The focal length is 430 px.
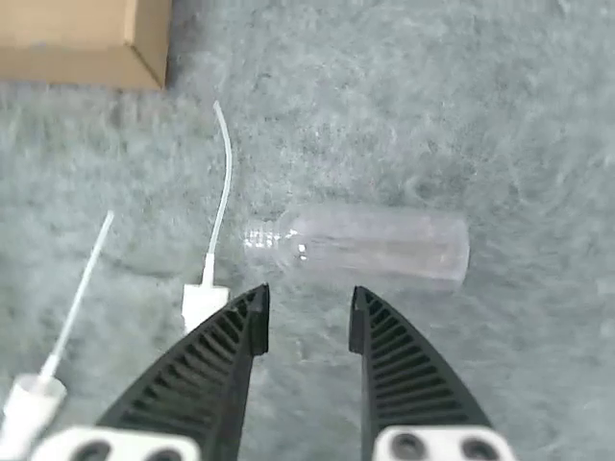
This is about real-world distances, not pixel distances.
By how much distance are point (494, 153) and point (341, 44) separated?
119mm

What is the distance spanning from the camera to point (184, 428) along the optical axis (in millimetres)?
80

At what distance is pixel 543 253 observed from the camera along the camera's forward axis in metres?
0.262

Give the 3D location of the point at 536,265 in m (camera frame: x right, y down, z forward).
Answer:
(0.132, 0.020, 0.260)

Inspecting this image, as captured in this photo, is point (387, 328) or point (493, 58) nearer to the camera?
point (387, 328)

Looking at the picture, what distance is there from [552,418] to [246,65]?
0.276 metres

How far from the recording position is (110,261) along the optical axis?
24.5 centimetres

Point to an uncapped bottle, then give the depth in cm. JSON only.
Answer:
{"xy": [371, 248], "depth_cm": 25.6}

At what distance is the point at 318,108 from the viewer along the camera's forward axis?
26.9 centimetres

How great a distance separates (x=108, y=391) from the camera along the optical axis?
0.233 m

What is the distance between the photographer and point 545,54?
0.285 metres

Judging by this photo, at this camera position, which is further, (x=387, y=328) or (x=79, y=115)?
(x=79, y=115)

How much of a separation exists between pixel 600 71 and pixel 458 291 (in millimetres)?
177

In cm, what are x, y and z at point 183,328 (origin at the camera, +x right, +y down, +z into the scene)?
(-7.4, 5.4, 24.1)

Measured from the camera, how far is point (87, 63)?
0.222m

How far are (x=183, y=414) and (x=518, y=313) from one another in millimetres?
224

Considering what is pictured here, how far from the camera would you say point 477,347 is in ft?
0.821

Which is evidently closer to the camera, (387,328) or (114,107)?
(387,328)
